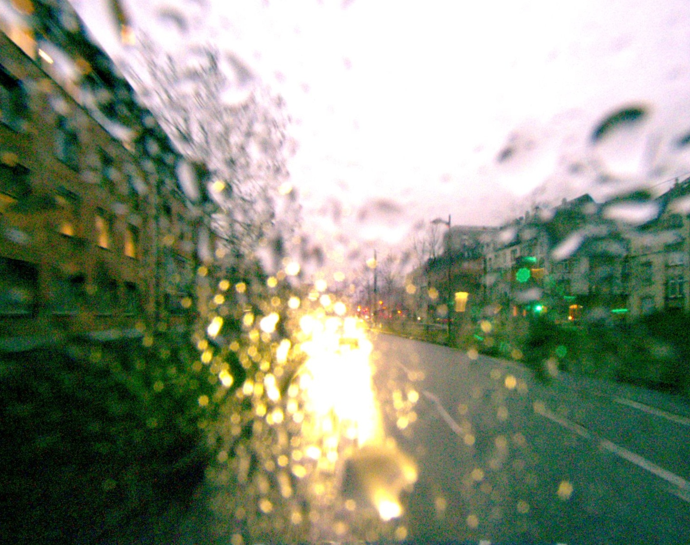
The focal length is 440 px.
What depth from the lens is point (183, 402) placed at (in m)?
7.56

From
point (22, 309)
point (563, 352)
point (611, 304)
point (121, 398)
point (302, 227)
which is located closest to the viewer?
point (121, 398)

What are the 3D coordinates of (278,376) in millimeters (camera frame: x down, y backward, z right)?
(2667, -10930, -1693)

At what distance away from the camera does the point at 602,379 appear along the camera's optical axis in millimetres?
9118

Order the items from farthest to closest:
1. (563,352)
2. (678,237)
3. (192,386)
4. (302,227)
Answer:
1. (678,237)
2. (302,227)
3. (563,352)
4. (192,386)

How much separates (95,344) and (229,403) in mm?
16965

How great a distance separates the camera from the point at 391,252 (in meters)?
41.8

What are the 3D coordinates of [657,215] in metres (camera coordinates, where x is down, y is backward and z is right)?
(-6.07, -50.80, 35.04)

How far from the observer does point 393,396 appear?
8.34 metres

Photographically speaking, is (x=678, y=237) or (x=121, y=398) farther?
(x=678, y=237)

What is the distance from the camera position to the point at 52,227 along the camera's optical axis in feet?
60.0

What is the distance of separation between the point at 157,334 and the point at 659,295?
52487mm

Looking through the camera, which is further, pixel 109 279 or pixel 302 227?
pixel 109 279

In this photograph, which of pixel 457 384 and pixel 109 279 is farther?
pixel 109 279

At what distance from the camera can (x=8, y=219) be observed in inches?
612

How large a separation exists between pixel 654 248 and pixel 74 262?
5708cm

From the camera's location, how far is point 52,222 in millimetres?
18287

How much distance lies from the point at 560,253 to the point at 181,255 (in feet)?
192

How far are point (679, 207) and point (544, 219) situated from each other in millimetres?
43234

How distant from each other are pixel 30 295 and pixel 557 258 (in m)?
71.3

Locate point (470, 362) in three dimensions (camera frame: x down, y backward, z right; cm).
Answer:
(266, -1267, 367)

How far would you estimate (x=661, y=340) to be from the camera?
759 inches

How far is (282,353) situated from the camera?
16.6 meters
